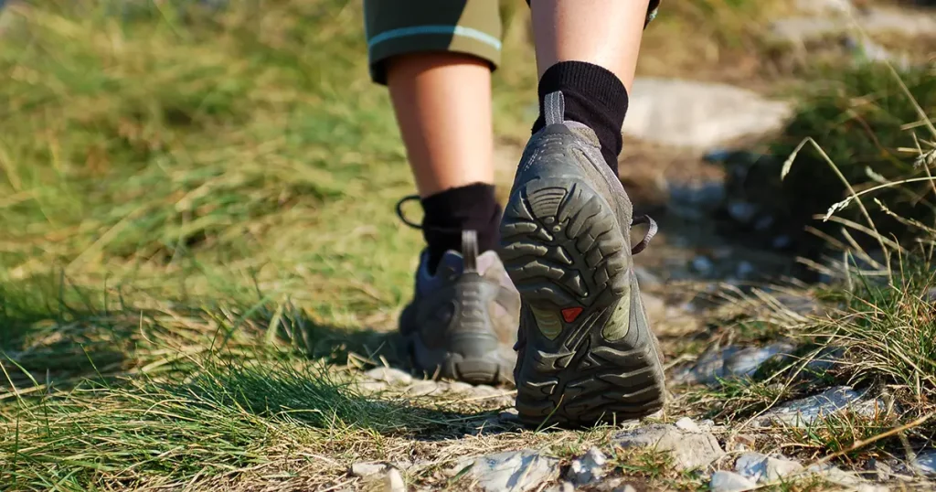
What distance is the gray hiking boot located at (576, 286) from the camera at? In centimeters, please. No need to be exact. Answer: 98 centimeters
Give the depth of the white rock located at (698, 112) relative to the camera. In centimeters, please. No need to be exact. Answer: 263 centimeters
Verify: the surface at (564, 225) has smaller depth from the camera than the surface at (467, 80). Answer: yes
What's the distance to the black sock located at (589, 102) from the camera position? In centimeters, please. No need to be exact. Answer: 105 centimeters
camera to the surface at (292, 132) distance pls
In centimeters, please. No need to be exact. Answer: 214 centimeters
